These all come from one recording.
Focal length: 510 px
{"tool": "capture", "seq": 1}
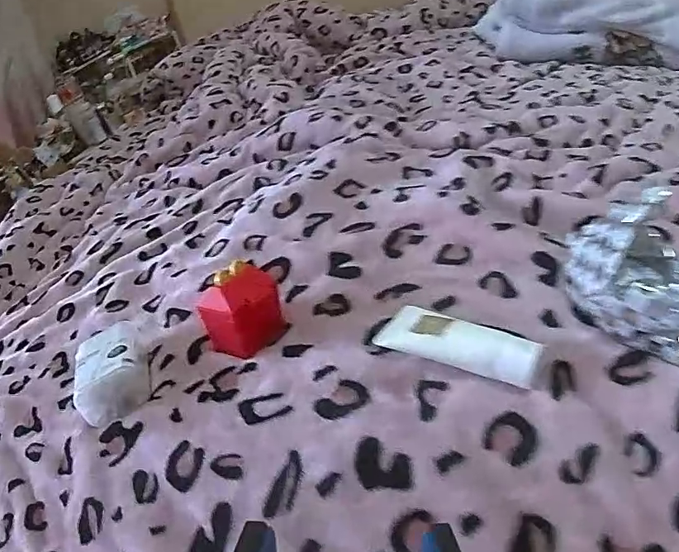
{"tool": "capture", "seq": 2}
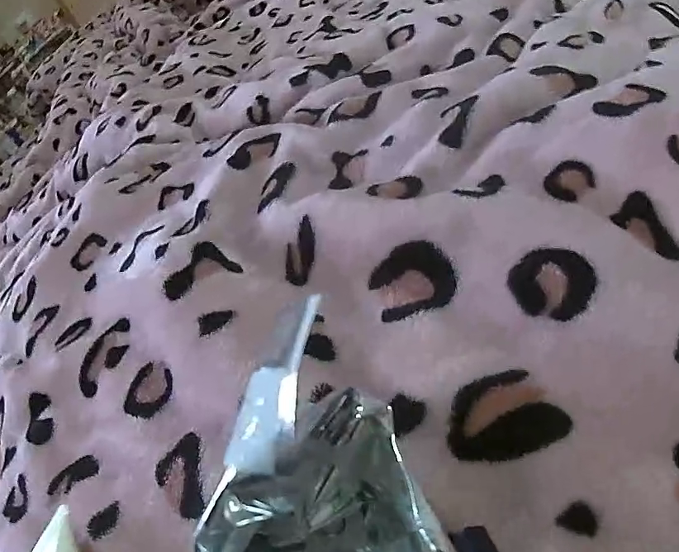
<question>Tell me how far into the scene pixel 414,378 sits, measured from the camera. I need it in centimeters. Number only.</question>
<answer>15.4</answer>
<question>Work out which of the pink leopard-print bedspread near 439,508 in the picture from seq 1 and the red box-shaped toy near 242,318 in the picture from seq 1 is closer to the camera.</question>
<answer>pink leopard-print bedspread</answer>
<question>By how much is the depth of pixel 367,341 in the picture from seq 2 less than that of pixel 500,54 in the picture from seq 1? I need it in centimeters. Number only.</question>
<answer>69.8</answer>
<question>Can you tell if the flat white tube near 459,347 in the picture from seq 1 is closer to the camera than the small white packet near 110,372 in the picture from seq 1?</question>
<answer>Yes.</answer>
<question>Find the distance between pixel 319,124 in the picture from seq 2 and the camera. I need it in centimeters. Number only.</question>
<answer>30.1</answer>
